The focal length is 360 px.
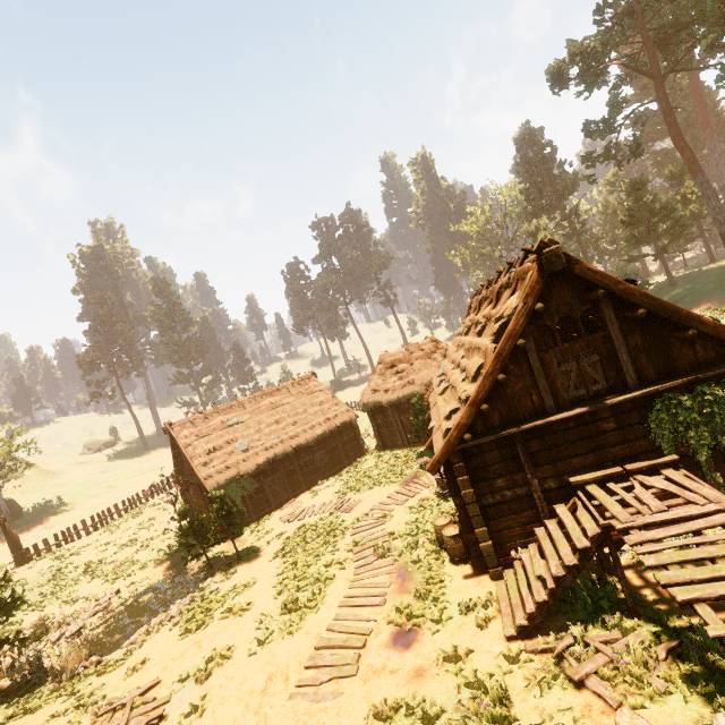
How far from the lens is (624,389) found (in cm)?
948

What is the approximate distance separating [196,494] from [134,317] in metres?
66.7

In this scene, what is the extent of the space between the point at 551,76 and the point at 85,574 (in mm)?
51323

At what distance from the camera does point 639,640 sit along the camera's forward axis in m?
6.62

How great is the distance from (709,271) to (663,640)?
4025 centimetres

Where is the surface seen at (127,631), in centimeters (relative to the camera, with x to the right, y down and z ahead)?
(-1092, 1250, 1684)

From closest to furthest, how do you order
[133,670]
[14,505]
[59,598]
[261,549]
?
[133,670] → [261,549] → [59,598] → [14,505]

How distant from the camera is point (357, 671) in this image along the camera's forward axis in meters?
8.44

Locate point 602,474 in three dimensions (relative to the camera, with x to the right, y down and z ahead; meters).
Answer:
(5.56, 2.59, 8.41)

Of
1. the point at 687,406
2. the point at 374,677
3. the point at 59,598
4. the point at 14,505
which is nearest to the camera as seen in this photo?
the point at 374,677

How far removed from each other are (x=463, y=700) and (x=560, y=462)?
18.6 feet

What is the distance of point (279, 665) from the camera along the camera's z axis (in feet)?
31.1

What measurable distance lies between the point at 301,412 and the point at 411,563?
18.2 meters

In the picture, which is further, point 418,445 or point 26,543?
point 26,543

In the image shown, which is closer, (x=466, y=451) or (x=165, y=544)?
(x=466, y=451)

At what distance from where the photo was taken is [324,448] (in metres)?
27.8

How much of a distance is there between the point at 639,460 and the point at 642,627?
3.86 meters

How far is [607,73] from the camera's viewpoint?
1320 inches

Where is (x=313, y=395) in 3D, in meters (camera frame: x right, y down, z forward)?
(-4.13, 2.80, 30.38)

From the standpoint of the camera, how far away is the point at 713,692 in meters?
5.36

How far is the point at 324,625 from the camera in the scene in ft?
34.0

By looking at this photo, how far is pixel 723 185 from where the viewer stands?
43.1 metres

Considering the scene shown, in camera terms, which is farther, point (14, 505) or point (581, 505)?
point (14, 505)
